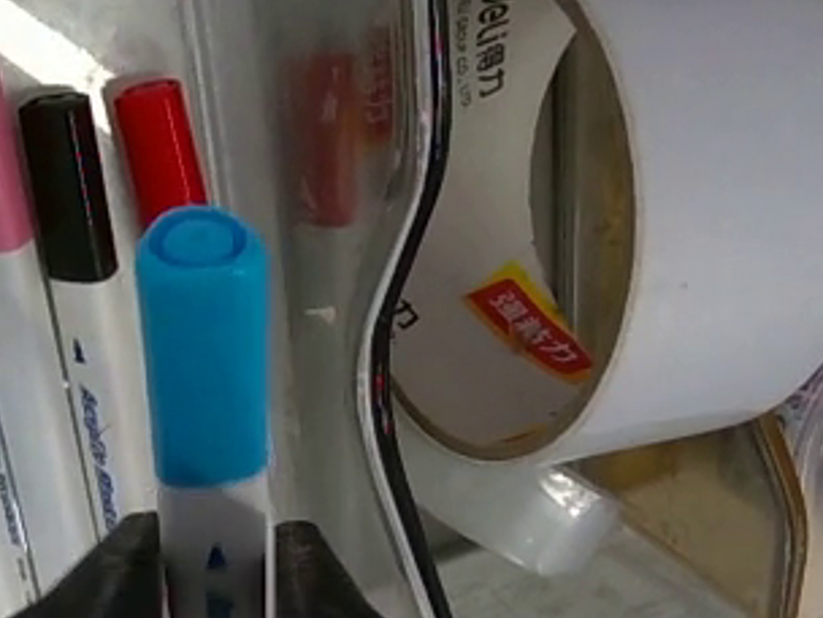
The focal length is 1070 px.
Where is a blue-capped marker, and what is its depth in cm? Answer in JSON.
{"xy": [201, 256], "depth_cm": 11.1}
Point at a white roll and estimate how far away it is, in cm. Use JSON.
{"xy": [737, 66], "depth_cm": 13.9}
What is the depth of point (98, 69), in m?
0.182
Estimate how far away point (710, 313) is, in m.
0.142
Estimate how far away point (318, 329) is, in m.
0.200
